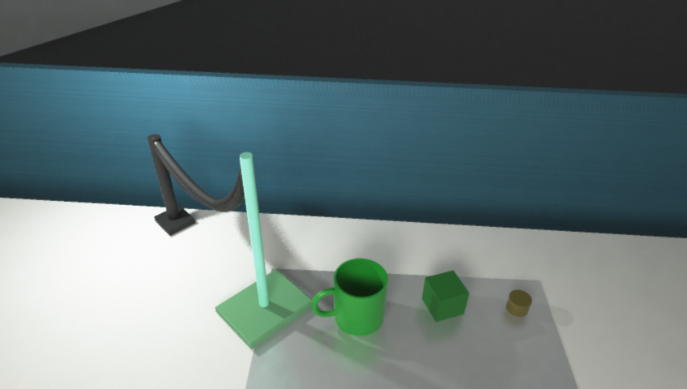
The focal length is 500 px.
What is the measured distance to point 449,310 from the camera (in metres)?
0.779

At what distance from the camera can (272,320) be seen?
2.512 feet

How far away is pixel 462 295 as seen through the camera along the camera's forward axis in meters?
0.766

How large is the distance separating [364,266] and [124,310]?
15.32 inches

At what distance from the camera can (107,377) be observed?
704 mm

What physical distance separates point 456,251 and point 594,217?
44.7 cm

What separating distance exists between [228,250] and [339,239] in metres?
0.204

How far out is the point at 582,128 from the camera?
1018 millimetres

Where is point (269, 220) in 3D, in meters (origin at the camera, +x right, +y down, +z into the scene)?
(-0.145, 0.051, 0.974)

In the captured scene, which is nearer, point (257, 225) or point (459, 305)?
point (257, 225)

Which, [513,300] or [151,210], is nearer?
[513,300]

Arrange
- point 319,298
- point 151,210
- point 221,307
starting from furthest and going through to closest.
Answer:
point 151,210, point 221,307, point 319,298

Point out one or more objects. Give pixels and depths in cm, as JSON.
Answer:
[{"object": "mug", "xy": [353, 308], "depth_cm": 72.6}, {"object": "cylinder", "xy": [518, 303], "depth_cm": 78.7}, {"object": "cube", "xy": [445, 296], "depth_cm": 76.3}]

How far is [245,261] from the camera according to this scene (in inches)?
34.91

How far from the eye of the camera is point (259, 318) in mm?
768

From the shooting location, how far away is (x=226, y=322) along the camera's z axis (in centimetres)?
77.6

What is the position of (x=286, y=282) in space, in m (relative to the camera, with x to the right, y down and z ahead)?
(-0.095, 0.146, 0.827)

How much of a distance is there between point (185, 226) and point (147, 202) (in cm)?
33.7
